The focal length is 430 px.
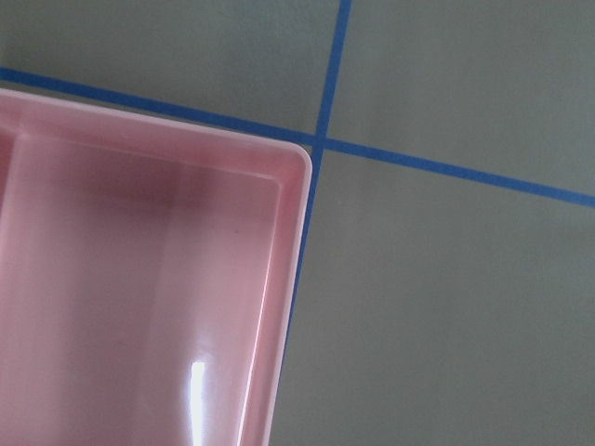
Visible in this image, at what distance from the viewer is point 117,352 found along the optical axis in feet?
1.193

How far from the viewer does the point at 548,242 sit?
41.6cm

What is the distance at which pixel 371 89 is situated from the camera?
402 millimetres

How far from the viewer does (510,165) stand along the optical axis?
0.415 m

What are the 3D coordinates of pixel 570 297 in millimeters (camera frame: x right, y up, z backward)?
(264, -74, -416)

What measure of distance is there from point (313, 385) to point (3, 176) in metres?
0.320

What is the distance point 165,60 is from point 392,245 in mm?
265

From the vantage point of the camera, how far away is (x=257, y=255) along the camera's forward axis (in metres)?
0.382

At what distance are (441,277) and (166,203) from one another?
0.259m

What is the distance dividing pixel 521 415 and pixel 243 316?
0.916 ft

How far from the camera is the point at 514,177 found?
41.5cm

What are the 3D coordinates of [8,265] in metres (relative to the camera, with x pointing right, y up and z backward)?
(-0.240, -0.036, -0.355)

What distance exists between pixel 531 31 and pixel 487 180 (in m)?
0.157

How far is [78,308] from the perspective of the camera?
36.1 cm

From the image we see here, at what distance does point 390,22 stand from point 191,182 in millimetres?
239

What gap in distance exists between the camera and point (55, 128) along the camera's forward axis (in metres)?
0.342

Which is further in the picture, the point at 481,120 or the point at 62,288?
the point at 481,120

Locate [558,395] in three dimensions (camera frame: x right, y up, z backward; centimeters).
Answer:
(24.9, -16.7, -41.0)

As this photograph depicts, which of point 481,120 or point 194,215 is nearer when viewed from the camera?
point 194,215

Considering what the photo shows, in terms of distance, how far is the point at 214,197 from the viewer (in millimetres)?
379

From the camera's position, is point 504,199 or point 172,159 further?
point 504,199
